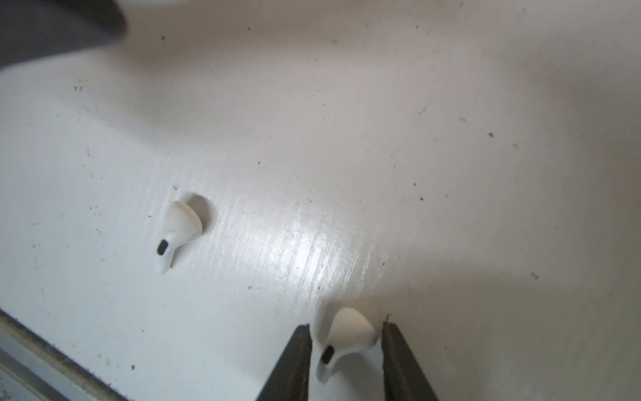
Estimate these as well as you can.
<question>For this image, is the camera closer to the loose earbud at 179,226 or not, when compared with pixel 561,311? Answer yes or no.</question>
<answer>No</answer>
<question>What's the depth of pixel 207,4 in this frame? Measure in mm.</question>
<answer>Around 109 millimetres</answer>
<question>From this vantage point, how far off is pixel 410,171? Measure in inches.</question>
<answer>Around 4 inches</answer>
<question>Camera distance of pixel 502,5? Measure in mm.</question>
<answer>Around 80 millimetres</answer>
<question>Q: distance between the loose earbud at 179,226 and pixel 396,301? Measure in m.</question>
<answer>Around 0.09 metres</answer>
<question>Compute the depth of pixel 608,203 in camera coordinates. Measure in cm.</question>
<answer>Around 8 centimetres</answer>
